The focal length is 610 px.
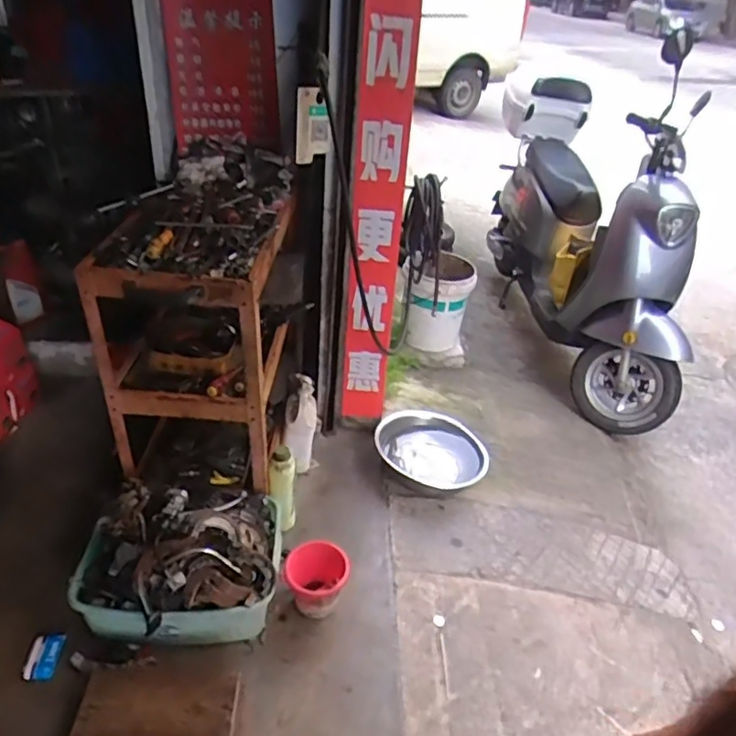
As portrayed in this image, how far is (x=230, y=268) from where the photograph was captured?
1.285m

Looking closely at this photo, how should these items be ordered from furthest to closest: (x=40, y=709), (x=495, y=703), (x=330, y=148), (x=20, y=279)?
(x=20, y=279), (x=330, y=148), (x=495, y=703), (x=40, y=709)

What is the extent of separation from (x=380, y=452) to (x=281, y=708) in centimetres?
88.0

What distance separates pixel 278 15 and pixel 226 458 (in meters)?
1.192

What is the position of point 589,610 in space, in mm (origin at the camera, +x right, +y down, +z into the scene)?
(621, 677, 1694)

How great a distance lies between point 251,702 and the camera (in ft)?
4.230

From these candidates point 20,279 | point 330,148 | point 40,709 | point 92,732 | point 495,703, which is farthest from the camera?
point 20,279

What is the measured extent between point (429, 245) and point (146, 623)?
4.356 feet

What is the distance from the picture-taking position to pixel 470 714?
1.350 meters

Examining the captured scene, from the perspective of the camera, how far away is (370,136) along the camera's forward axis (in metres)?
1.584

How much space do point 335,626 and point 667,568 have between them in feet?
3.904

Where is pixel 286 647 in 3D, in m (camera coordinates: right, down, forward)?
(-0.192, 0.656, 1.421)

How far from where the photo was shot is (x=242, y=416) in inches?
57.89

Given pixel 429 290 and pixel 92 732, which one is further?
pixel 429 290

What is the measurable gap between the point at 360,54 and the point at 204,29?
53.0 centimetres

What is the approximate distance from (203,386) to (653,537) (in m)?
1.615

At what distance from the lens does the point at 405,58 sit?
4.685 feet

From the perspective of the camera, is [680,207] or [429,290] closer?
[680,207]

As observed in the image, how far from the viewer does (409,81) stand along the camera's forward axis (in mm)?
1504

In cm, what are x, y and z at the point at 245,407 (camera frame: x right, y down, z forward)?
(-29.3, 9.5, 145.1)

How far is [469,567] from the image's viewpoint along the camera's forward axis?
5.591 feet

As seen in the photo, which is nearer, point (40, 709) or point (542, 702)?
point (40, 709)

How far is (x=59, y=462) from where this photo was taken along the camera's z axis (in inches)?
86.16
